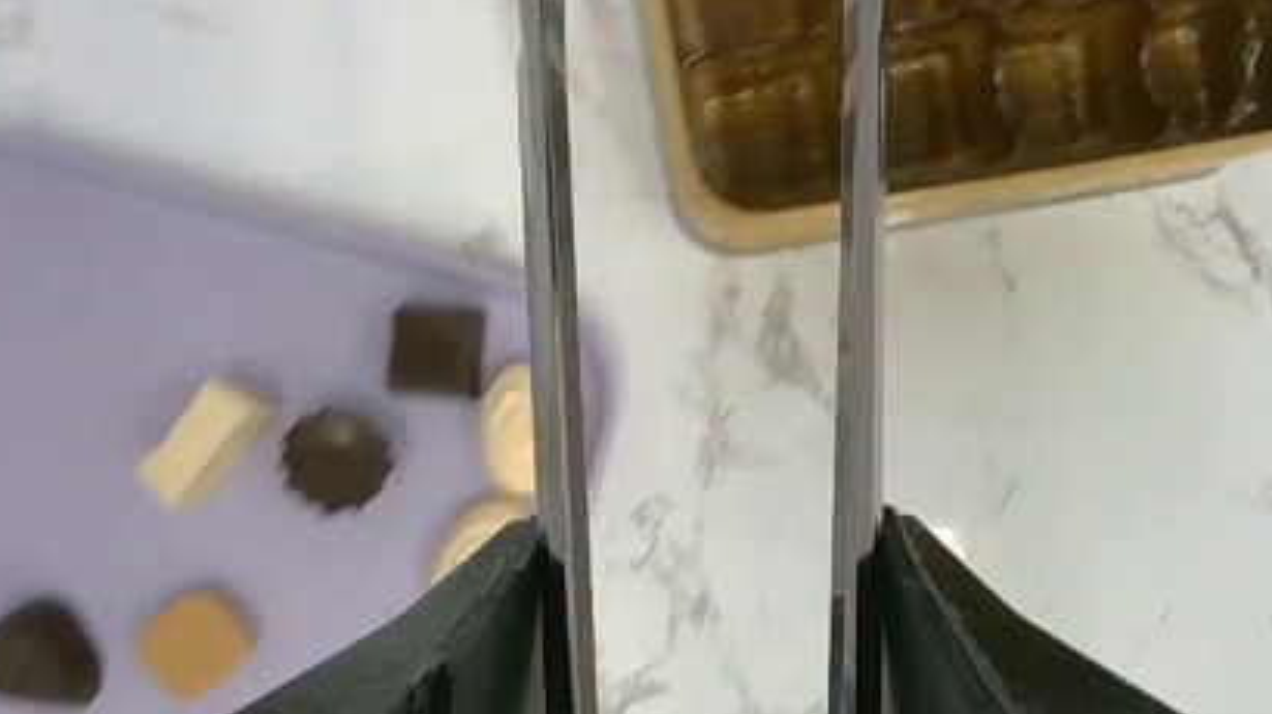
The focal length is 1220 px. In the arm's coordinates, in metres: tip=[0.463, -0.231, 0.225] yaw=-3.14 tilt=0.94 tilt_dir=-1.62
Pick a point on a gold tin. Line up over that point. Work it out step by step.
Gold tin: at (1109, 17)
Spot straight below the gripper: (658, 503)
Offset right in the picture ≈ 0.120 m
Offset up in the picture ≈ 0.132 m
Picture right, in the arm's axes = (cos(yaw), sin(yaw)) = (cos(-3.14), sin(-3.14)) = (-1.000, -0.002)
Picture up, in the arm's axes = (-sin(yaw), cos(yaw)) = (0.002, -1.000)
Move = offset right × picture right + offset up × picture up = 0.120 × (-1.000, -0.002) + 0.132 × (0.002, -1.000) = (-0.120, -0.132) m
New position = tip + move = (0.463, -0.231) + (-0.120, -0.132) = (0.343, -0.363) m
Length of the move = √((-0.120)² + (-0.132)²) = 0.178 m
Already lined up (within 0.02 m)? 0.178 ≥ 0.02, so no
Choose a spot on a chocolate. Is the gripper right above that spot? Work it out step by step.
Chocolate: at (438, 343)
Spot straight below the gripper: (658, 503)
Offset right in the picture ≈ -0.063 m
Offset up in the picture ≈ 0.045 m
Picture right, in the arm's axes = (cos(yaw), sin(yaw)) = (cos(-3.14), sin(-3.14)) = (-1.000, -0.002)
Picture up, in the arm's axes = (-sin(yaw), cos(yaw)) = (0.002, -1.000)
Move = offset right × picture right + offset up × picture up = -0.063 × (-1.000, -0.002) + 0.045 × (0.002, -1.000) = (0.063, -0.045) m
New position = tip + move = (0.463, -0.231) + (0.063, -0.045) = (0.526, -0.276) m
Length of the move = √(0.063² + (-0.045)²) = 0.077 m
Lined up (within 0.02 m)? 0.077 ≥ 0.02, so no
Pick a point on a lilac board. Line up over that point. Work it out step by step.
Lilac board: at (38, 299)
Spot straight below the gripper: (658, 503)
Offset right in the picture ≈ -0.179 m
Offset up in the picture ≈ 0.058 m
Picture right, in the arm's axes = (cos(yaw), sin(yaw)) = (cos(-3.14), sin(-3.14)) = (-1.000, -0.002)
Picture up, in the arm's axes = (-sin(yaw), cos(yaw)) = (0.002, -1.000)
Move = offset right × picture right + offset up × picture up = -0.179 × (-1.000, -0.002) + 0.058 × (0.002, -1.000) = (0.179, -0.058) m
New position = tip + move = (0.463, -0.231) + (0.179, -0.058) = (0.642, -0.289) m
Length of the move = √(0.179² + (-0.058)²) = 0.188 m
Already lined up (within 0.02 m)? 0.188 ≥ 0.02, so no
